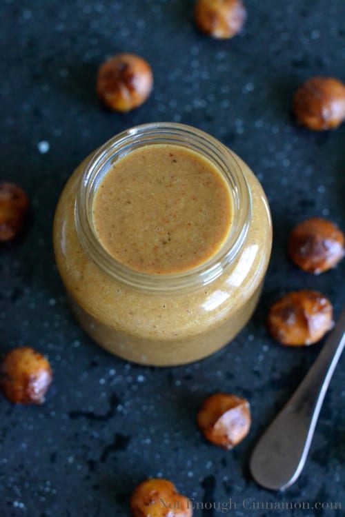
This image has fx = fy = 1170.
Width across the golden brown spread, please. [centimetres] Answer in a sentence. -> Side to side, the width of the golden brown spread is about 4.6 cm.
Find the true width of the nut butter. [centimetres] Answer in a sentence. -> To grasp the nut butter, the gripper must open about 7.2 cm.
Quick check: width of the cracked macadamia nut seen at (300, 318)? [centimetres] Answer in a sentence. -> The cracked macadamia nut seen at (300, 318) is roughly 2.1 cm across.
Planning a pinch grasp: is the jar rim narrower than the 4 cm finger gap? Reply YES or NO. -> NO
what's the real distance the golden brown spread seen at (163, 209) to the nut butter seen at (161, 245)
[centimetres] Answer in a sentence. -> Between the golden brown spread seen at (163, 209) and the nut butter seen at (161, 245), the distance is 1.3 cm.
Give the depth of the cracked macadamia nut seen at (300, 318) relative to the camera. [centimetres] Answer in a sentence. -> By my estimate, the cracked macadamia nut seen at (300, 318) is 43.9 cm from the camera.
